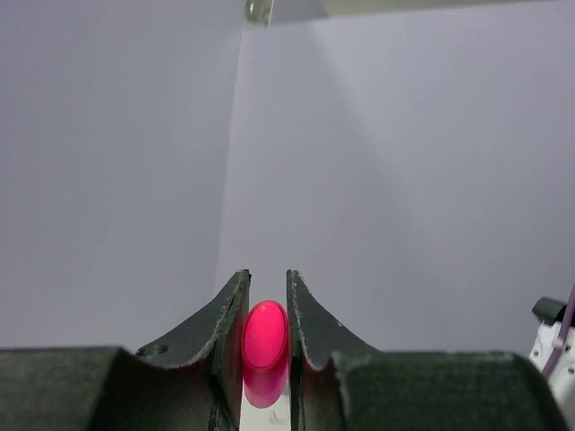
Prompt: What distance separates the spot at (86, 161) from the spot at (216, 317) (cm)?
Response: That's roughly 62.6 cm.

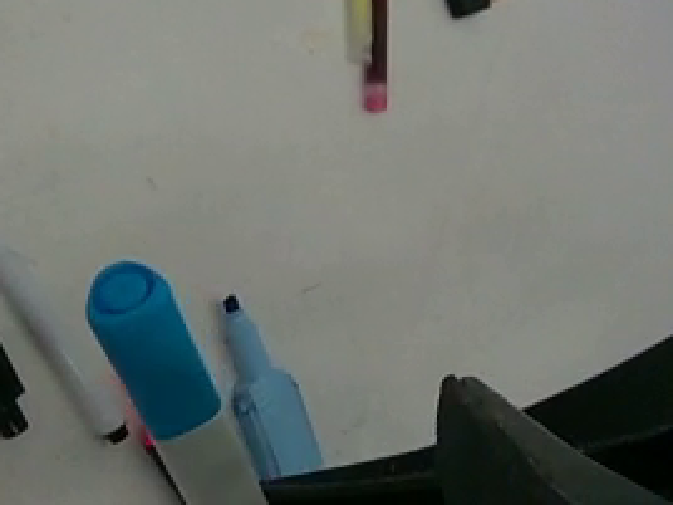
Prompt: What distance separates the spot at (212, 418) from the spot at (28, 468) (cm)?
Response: That's roughly 17.4 cm.

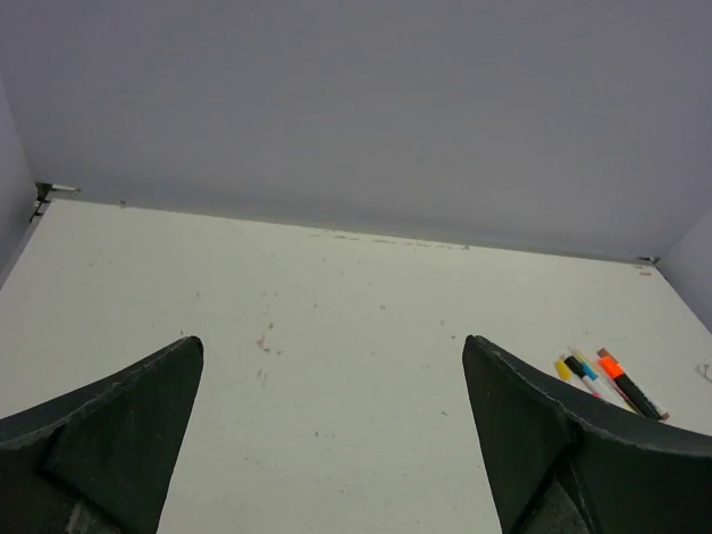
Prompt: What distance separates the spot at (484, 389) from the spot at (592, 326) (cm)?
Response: That's roughly 69.0 cm.

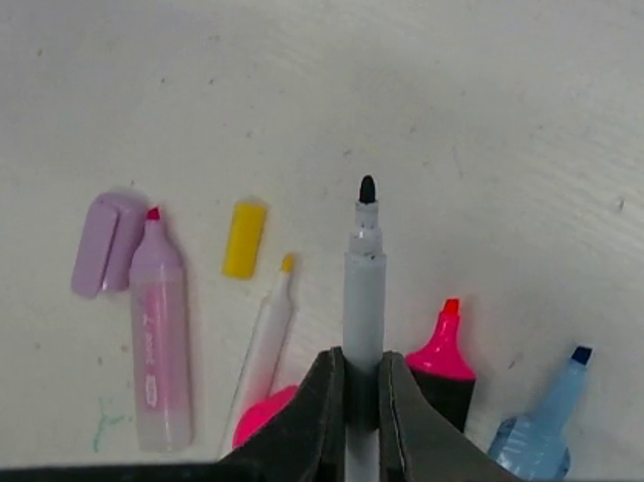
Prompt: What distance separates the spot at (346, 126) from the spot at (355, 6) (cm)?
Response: That's roughly 4.6 cm.

